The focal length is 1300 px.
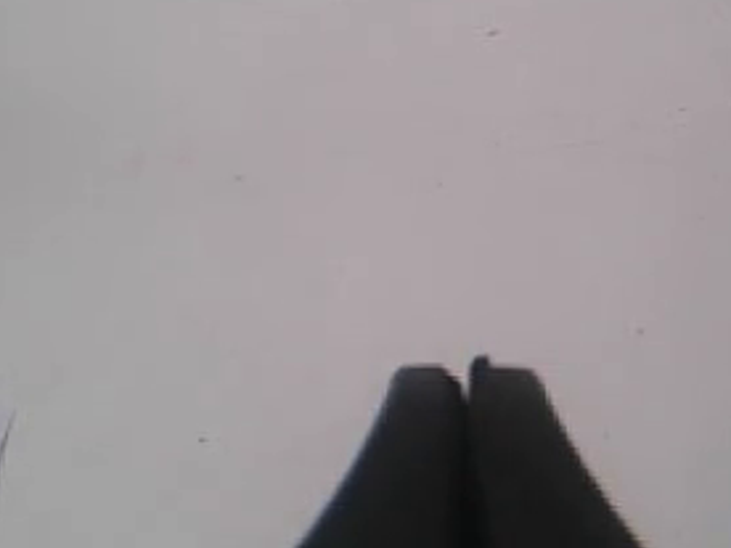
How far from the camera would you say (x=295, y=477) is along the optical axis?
0.923ft

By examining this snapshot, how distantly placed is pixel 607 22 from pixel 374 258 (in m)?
0.112

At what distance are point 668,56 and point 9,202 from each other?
183mm

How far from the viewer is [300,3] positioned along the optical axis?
0.388m

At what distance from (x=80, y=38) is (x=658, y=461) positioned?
0.691 feet

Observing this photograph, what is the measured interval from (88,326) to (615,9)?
0.580ft

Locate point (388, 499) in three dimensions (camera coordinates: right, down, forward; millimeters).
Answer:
(2, 16, 94)

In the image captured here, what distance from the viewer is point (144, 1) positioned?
39.4 cm

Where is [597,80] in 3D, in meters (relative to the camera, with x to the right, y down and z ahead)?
(0.065, -0.054, 0.357)

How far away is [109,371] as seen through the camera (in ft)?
0.994

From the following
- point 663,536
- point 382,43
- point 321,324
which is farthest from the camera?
point 382,43

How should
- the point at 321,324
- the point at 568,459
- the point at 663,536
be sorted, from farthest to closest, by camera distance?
the point at 321,324 > the point at 663,536 > the point at 568,459

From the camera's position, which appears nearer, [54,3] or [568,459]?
[568,459]

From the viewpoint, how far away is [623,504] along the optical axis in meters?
0.271

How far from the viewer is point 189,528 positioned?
276mm

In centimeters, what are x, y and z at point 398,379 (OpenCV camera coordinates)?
(0.7, 2.3, 29.1)

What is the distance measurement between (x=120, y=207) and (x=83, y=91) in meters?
0.049

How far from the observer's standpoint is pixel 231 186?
1.110 feet

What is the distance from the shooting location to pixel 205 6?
0.390 m

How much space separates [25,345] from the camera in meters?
0.310

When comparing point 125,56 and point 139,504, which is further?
point 125,56

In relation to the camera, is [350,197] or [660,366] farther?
[350,197]
